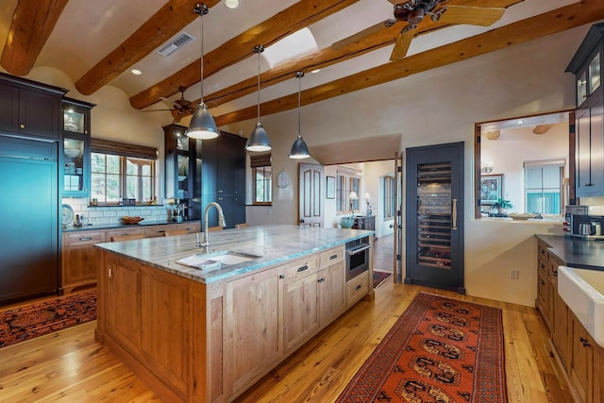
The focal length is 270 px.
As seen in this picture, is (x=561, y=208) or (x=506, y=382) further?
(x=561, y=208)

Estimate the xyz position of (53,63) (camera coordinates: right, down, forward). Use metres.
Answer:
(-3.55, -1.97, 3.87)

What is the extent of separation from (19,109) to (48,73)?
1.05 meters

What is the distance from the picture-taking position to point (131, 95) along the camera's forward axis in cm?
481

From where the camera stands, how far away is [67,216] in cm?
406

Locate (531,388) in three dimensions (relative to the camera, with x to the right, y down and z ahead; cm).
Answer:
(161, 131, 190)

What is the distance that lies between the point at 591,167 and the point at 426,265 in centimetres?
216

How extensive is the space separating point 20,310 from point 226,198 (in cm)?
346

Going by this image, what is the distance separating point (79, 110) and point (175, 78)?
149 centimetres

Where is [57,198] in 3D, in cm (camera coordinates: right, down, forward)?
(-321, -4, 355)

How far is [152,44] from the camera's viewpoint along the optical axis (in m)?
3.01

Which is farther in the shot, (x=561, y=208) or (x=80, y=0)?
(x=561, y=208)

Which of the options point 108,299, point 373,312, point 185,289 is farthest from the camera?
point 373,312

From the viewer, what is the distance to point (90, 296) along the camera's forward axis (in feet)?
11.8

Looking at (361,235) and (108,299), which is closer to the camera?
(108,299)

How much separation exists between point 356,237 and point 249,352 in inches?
67.2

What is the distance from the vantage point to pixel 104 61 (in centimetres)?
360

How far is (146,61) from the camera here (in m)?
3.79

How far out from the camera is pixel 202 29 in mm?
2898

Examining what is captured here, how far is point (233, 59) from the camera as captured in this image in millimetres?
3297

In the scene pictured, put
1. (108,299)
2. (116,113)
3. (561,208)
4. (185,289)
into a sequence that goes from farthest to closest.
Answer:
(561,208), (116,113), (108,299), (185,289)

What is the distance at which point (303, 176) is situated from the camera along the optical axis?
17.9 feet

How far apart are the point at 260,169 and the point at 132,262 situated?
4500mm
